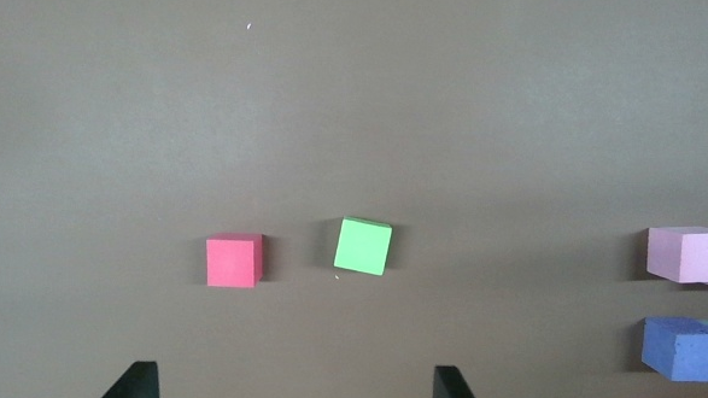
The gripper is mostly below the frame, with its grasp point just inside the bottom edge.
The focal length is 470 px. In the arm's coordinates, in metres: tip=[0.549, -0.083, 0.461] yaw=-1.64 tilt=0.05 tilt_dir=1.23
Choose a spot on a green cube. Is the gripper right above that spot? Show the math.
Green cube: at (363, 241)
Spot straight below the gripper: (336, 234)
Gap right in the picture: about 0.034 m
Gap up in the picture: about -0.002 m
Picture right, in the arm's axes = (cos(yaw), sin(yaw)) = (cos(-1.64), sin(-1.64)) = (-0.069, -0.998)
Picture up, in the arm's axes = (-sin(yaw), cos(yaw)) = (0.998, -0.069)
Move = gap right * picture right + gap up * picture up = 0.034 * (-0.069, -0.998) + (-0.002) * (0.998, -0.069) = (-0.004, -0.034) m
New position = tip + move = (0.549, -0.083) + (-0.004, -0.034) = (0.545, -0.117) m
Length of the move = sqrt((-0.004)^2 + (-0.034)^2) = 0.034 m
Lined up (within 0.02 m)? 0.034 >= 0.02, so no
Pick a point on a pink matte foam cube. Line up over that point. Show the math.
Pink matte foam cube: at (234, 253)
Spot straight below the gripper: (336, 234)
Gap right in the picture: about -0.124 m
Gap up in the picture: about -0.016 m
Picture right, in the arm's axes = (cos(yaw), sin(yaw)) = (cos(-1.64), sin(-1.64)) = (-0.069, -0.998)
Picture up, in the arm's axes = (-sin(yaw), cos(yaw)) = (0.998, -0.069)
Move = gap right * picture right + gap up * picture up = -0.124 * (-0.069, -0.998) + (-0.016) * (0.998, -0.069) = (-0.007, 0.125) m
New position = tip + move = (0.549, -0.083) + (-0.007, 0.125) = (0.542, 0.042) m
Length of the move = sqrt((-0.007)^2 + 0.125^2) = 0.125 m
Already lined up (within 0.02 m)? 0.125 >= 0.02, so no
